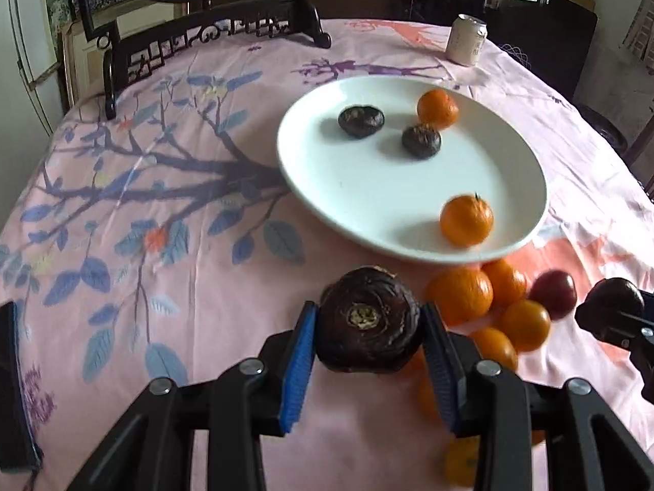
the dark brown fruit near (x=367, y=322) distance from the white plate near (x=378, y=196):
16.4 cm.
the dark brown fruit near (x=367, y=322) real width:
3.6 cm.
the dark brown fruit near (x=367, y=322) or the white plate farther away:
The white plate.
